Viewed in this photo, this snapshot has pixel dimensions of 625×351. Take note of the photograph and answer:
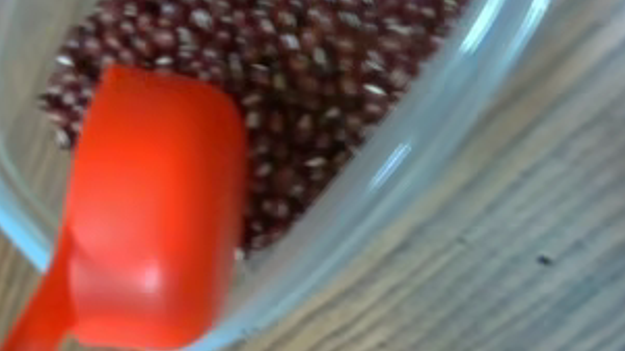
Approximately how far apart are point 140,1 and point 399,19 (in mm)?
75

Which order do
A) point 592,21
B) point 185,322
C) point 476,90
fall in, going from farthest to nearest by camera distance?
1. point 592,21
2. point 185,322
3. point 476,90

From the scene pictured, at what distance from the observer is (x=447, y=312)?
0.220 m

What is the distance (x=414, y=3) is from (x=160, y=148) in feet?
0.240

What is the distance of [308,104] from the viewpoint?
0.193 meters

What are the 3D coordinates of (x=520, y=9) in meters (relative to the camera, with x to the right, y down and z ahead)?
(0.035, -0.029, 0.125)

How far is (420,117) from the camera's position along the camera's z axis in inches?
5.31

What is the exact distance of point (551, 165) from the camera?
19.8 centimetres

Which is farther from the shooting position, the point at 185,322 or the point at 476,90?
the point at 185,322

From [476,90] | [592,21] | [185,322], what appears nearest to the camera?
[476,90]

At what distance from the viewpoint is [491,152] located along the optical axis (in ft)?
0.665

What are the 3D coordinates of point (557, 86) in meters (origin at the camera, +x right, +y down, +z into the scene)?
(0.064, -0.024, 0.192)

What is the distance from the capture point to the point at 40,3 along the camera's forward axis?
7.14 inches

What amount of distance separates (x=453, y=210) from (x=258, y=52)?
7.5 cm

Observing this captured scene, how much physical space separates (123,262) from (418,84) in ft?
0.240

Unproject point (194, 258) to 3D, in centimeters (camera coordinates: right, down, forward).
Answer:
(-2.8, 1.9, 15.4)

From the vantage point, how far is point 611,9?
0.183 metres

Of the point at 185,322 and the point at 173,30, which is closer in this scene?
the point at 185,322

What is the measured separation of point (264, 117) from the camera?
7.73 inches

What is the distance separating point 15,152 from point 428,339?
0.143 meters

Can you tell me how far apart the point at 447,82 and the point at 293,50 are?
0.222ft

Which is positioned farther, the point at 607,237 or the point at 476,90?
the point at 607,237

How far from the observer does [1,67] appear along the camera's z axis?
18.4 centimetres
